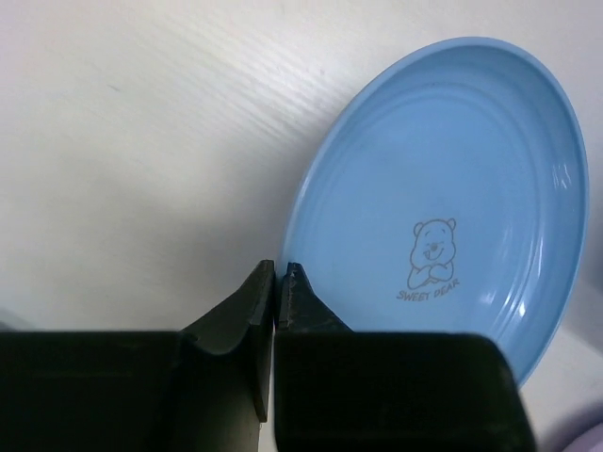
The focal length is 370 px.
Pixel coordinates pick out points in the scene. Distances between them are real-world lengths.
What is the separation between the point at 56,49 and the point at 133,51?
0.041m

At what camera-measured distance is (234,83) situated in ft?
0.710

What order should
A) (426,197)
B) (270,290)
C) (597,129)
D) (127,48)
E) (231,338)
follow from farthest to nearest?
(597,129) → (127,48) → (426,197) → (270,290) → (231,338)

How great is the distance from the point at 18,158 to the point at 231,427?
0.713 ft

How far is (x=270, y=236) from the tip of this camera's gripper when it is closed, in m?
0.085

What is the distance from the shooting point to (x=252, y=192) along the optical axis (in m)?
0.227

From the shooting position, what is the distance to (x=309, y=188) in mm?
154

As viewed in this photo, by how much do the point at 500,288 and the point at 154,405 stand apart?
22.9 cm

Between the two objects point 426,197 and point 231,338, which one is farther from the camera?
point 426,197

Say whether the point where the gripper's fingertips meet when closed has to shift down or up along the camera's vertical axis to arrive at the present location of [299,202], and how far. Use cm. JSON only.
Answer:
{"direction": "up", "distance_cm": 2.8}

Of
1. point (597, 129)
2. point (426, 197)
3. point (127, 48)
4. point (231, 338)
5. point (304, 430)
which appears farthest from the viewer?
point (597, 129)

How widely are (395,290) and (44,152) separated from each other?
0.212 m

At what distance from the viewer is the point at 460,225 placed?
0.648ft

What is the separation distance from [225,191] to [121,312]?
0.328ft

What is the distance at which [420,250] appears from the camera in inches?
7.65

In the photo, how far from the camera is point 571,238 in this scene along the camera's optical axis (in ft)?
0.706

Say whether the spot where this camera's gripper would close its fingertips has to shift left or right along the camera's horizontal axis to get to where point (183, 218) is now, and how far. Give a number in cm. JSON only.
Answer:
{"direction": "left", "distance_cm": 6.2}

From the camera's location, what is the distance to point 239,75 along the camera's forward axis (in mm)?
216

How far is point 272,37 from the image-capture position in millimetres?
215

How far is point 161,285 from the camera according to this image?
230 millimetres

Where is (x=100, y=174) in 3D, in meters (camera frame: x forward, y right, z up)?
(0.216, -0.114, 0.032)

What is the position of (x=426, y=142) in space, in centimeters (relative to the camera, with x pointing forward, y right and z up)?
(17.5, 6.3, 4.1)

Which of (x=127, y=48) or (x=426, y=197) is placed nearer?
(x=426, y=197)

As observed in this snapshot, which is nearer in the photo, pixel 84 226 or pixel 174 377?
pixel 174 377

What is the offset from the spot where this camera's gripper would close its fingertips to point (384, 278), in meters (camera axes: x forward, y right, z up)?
(0.043, 0.052, -0.009)

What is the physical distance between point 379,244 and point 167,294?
134 millimetres

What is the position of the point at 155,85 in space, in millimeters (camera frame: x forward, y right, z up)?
(212, -80, 83)
